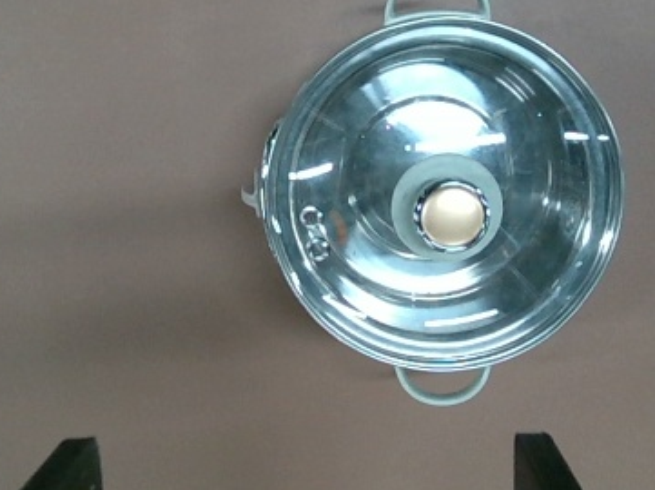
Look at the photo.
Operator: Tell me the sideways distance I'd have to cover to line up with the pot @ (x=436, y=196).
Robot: 2.4 in to the right
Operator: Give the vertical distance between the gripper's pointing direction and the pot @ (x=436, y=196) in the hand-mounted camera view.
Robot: 1.0 in up
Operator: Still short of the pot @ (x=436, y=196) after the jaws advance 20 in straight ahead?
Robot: No
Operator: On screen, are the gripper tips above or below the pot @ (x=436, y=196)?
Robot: Below
